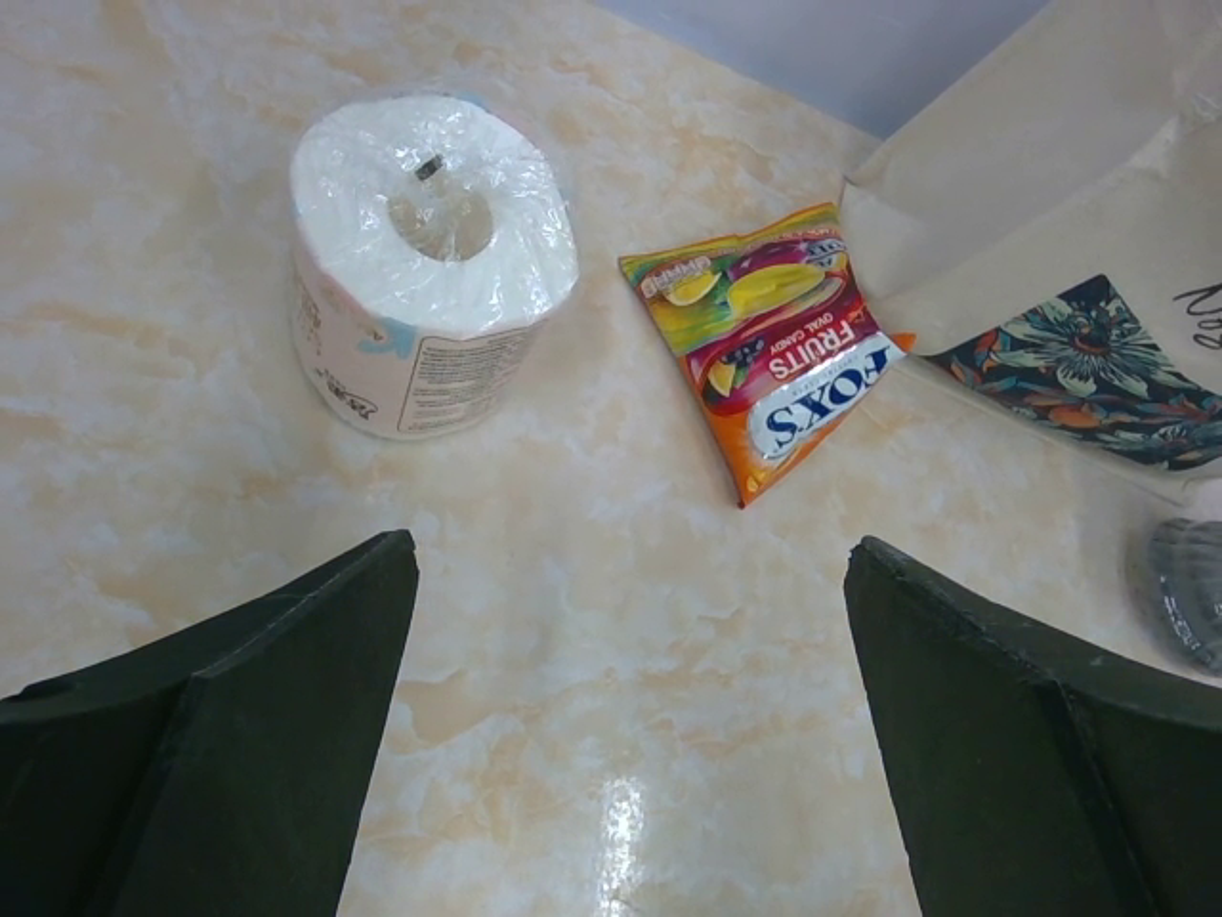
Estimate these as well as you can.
Q1. I'm about to grab the candy packet located at (x=772, y=346). How wide is it (m)? Answer in JSON.
A1. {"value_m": 0.099}

Q2. Give an estimate of the distance between the tote bag located at (x=1070, y=251) and the wrapped paper roll located at (x=428, y=258). [m] Answer in JSON.
A2. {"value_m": 0.312}

